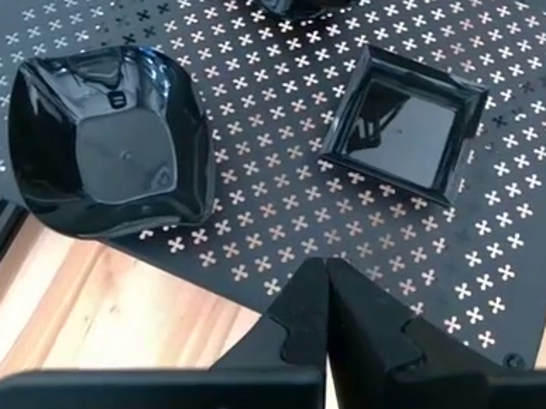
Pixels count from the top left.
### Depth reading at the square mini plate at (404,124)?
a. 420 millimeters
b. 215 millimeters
b. 215 millimeters

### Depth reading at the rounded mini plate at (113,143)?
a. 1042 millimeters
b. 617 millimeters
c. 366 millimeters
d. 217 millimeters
d. 217 millimeters

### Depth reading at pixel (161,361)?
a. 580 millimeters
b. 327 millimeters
b. 327 millimeters

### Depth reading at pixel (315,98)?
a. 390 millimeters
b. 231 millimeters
b. 231 millimeters

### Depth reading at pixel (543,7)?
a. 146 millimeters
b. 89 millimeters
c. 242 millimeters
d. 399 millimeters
c. 242 millimeters

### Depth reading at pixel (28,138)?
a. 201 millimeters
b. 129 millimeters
a. 201 millimeters

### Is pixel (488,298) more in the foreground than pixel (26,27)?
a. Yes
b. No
a. Yes

